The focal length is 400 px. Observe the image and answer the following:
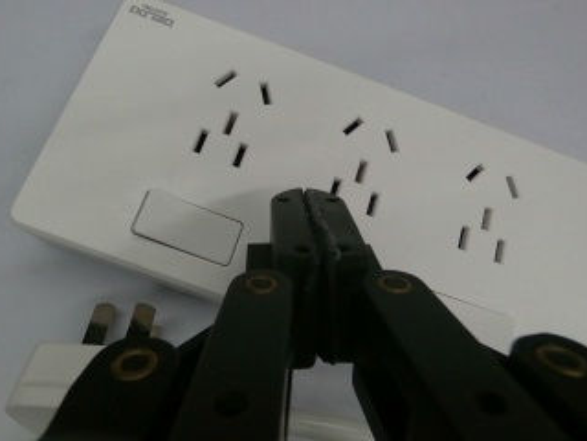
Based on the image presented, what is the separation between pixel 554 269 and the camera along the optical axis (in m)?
0.130

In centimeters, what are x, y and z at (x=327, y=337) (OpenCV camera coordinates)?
(0.7, 2.4, 8.2)

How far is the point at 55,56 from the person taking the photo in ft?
0.476

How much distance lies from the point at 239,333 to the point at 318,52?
136 mm

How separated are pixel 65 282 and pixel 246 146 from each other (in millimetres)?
74

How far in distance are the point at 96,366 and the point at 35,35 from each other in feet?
0.474

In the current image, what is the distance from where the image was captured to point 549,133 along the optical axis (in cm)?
17.3

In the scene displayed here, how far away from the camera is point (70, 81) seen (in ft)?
0.472

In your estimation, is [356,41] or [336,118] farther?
[356,41]

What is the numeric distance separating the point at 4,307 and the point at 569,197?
0.189 m

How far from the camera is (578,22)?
7.53 inches

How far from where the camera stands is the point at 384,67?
16.8cm

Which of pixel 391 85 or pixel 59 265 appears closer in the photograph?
pixel 59 265

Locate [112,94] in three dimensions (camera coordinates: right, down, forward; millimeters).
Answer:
(-56, -39, 120)

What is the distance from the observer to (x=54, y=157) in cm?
11.2

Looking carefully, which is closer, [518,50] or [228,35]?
[228,35]

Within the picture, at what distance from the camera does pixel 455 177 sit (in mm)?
133
